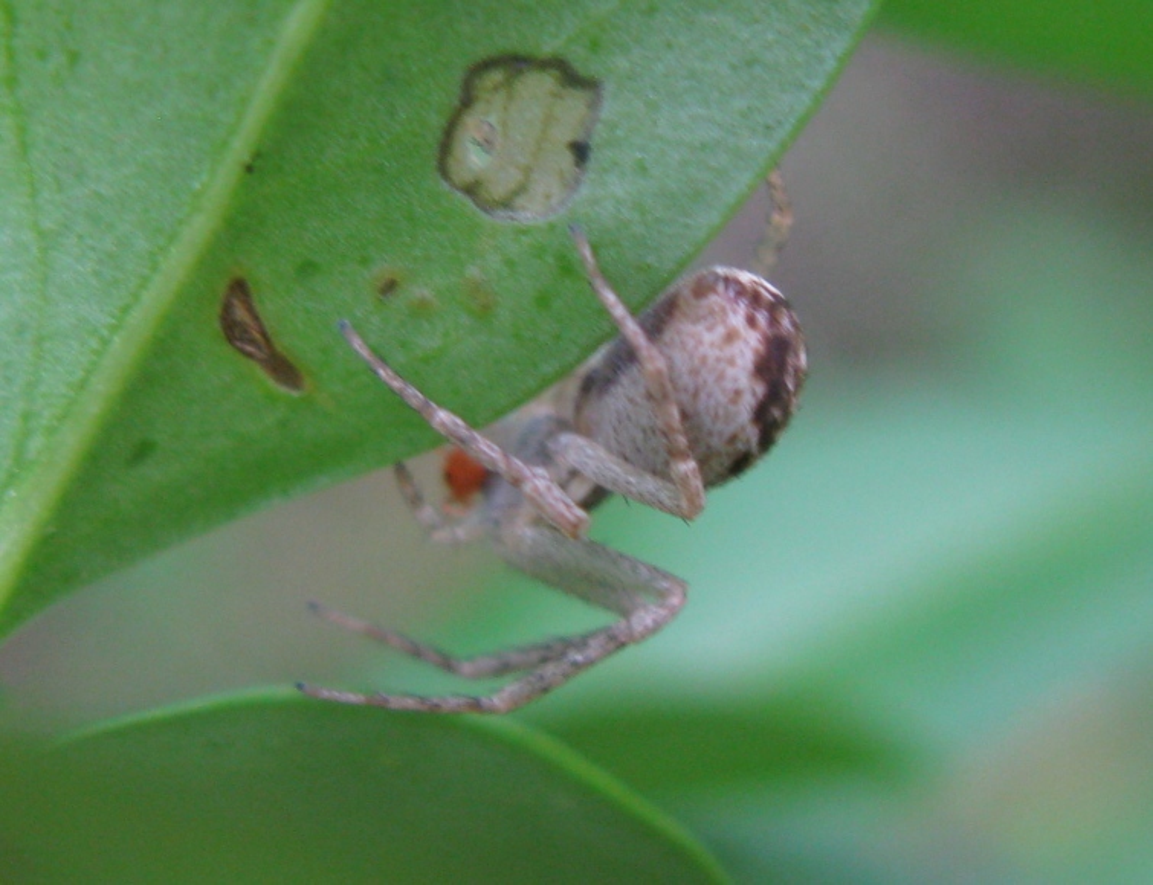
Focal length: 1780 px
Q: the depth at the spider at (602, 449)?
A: 1.4 in
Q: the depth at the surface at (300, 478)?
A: 1.1 in
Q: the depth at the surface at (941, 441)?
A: 1.7 in
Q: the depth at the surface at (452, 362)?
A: 1.1 in
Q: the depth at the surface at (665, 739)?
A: 1.3 in
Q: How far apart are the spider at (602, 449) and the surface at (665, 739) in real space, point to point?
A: 0.3 in
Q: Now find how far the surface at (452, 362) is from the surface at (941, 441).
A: 0.7 in
